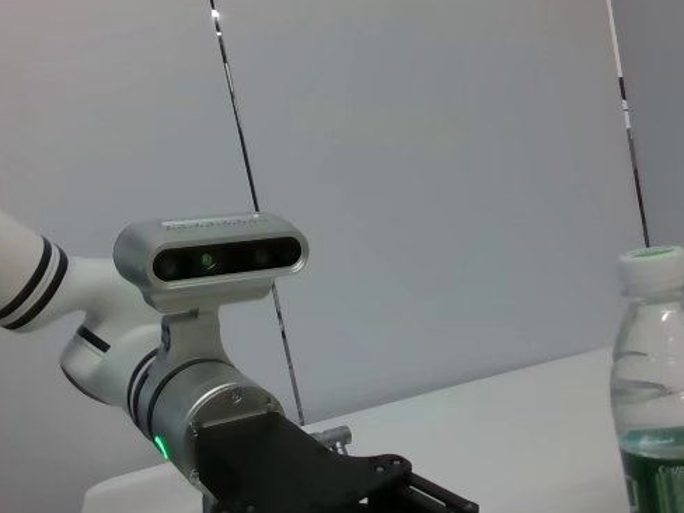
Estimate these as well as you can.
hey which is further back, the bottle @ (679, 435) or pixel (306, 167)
Pixel (306, 167)
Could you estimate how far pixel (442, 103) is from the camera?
0.860 m
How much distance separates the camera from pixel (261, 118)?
0.829 m
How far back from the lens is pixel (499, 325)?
0.894 m
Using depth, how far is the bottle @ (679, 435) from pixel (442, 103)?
0.519 m
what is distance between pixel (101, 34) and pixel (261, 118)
0.165 m
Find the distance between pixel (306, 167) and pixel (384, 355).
0.209 m
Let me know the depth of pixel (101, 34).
0.797 m
